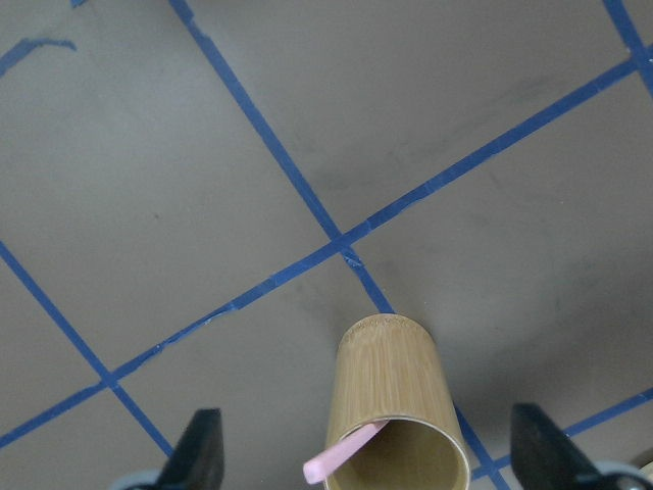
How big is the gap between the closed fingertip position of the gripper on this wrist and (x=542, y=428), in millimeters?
57

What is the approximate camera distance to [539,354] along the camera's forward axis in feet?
1.229

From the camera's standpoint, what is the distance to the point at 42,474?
1.476 feet

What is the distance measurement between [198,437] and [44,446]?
0.414 metres

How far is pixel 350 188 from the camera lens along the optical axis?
0.350m

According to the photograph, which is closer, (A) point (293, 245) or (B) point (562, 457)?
(B) point (562, 457)

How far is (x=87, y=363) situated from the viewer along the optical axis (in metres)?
0.411

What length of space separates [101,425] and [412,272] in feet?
1.022

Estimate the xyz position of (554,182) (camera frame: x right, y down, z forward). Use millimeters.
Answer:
(161, -45, 337)

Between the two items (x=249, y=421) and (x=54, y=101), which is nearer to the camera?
(x=54, y=101)

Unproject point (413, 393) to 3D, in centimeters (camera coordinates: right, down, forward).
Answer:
(4.9, 8.6, 27.6)

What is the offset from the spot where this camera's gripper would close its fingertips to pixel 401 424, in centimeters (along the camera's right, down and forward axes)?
(4.4, 7.8, 20.0)

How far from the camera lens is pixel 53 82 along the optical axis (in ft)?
1.137

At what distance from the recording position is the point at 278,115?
34.0 cm

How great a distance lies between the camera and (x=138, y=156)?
0.357 meters

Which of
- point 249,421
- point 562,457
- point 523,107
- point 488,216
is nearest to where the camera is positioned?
point 562,457

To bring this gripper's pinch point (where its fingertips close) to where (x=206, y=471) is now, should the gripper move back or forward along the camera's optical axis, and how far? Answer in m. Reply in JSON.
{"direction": "back", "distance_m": 0.034}

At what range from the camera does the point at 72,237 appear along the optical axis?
379mm

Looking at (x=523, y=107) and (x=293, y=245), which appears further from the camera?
(x=293, y=245)

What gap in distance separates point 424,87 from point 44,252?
0.324 metres

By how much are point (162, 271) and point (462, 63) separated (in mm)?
272

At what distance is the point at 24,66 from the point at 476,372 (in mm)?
416

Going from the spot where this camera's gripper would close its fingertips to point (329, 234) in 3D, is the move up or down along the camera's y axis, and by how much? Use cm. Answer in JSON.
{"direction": "up", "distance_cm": 6.6}

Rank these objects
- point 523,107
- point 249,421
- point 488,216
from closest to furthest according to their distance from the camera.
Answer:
point 523,107 < point 488,216 < point 249,421

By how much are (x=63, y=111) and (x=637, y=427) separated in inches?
20.25

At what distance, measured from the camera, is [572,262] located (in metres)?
0.352

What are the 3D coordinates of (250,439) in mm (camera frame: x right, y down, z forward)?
(-69, 171, 419)
